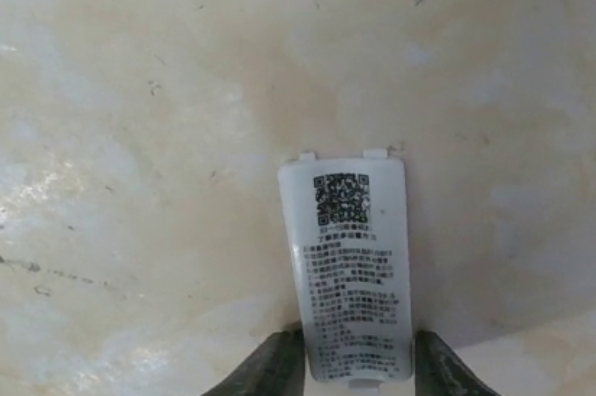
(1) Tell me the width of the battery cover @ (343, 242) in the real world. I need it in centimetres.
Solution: Just about 2.4cm.
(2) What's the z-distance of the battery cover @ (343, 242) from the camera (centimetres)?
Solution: Estimated at 12.9cm.
